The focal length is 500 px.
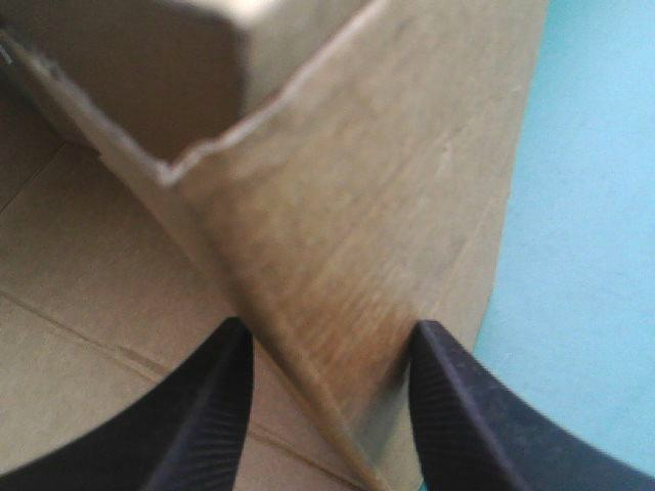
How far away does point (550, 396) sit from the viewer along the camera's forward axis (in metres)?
0.196

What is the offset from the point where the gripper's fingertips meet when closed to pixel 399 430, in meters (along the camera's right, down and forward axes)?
(0.018, 0.024, 0.016)

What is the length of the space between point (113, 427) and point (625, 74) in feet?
0.995

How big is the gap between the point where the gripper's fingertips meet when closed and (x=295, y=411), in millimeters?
103

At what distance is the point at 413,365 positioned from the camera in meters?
0.112

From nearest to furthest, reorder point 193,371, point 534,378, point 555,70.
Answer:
1. point 193,371
2. point 534,378
3. point 555,70

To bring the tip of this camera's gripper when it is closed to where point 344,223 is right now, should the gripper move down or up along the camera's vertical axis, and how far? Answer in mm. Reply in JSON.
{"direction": "up", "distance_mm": 32}

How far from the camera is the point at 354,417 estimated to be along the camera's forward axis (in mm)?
105

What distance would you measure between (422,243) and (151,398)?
0.054 meters

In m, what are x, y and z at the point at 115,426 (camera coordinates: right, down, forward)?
(-0.031, 0.030, 0.074)

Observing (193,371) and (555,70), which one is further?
(555,70)

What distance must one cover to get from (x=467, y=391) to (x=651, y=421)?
0.470 ft

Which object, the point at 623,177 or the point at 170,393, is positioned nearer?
the point at 170,393

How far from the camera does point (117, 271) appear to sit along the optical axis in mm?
253

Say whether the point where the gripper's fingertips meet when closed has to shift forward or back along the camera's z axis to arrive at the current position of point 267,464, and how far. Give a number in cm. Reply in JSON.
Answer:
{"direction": "forward", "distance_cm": 8.2}

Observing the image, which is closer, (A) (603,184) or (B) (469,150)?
(B) (469,150)

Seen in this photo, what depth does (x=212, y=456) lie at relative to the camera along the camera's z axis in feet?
0.278

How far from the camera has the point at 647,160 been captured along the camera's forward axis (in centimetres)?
24.5

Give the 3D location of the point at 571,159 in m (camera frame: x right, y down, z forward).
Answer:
(0.121, -0.031, 0.253)

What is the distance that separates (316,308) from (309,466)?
154 millimetres

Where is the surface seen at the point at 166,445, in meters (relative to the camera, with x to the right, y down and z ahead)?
(-0.021, 0.030, 0.068)

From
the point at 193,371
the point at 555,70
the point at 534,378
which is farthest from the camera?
the point at 555,70

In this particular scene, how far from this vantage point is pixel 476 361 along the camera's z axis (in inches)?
3.84

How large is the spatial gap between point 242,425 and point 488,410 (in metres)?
0.053

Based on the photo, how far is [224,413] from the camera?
9.3 centimetres

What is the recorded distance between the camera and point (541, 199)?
0.793 feet

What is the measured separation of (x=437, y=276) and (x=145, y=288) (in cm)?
17.6
